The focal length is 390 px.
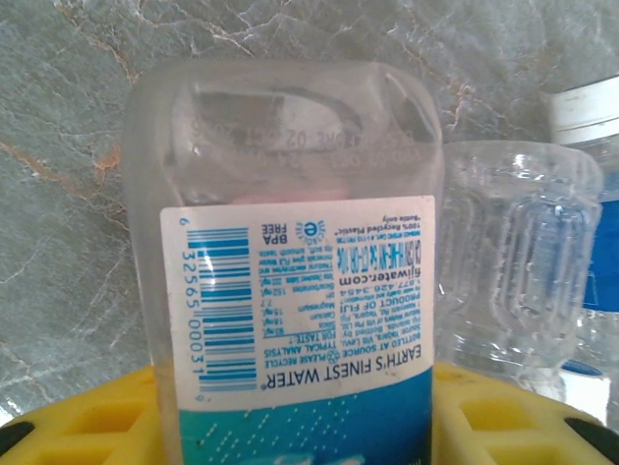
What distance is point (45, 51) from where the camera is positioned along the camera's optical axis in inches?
4.41

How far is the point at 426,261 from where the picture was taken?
0.063 meters

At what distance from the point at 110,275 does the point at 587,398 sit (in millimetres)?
183

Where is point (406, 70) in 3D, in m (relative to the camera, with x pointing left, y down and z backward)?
(-0.040, -0.068, -0.161)

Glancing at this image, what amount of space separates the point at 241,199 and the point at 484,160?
0.292 ft

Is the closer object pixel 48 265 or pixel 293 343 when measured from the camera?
pixel 293 343

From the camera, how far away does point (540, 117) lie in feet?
0.638

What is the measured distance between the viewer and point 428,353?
0.065 m

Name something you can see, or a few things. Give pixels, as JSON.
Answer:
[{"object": "clear Fiji water bottle", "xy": [300, 292]}]

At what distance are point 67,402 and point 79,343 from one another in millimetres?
60

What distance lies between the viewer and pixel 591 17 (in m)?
0.203

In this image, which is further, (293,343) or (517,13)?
(517,13)

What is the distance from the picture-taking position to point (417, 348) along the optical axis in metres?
0.063

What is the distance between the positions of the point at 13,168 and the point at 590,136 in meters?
0.199

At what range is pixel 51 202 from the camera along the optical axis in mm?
115

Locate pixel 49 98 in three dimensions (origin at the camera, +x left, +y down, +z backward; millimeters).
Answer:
(78, -40, -113)

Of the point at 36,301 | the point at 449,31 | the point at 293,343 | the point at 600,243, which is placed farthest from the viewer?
the point at 449,31

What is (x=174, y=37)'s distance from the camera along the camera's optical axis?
12.5 cm
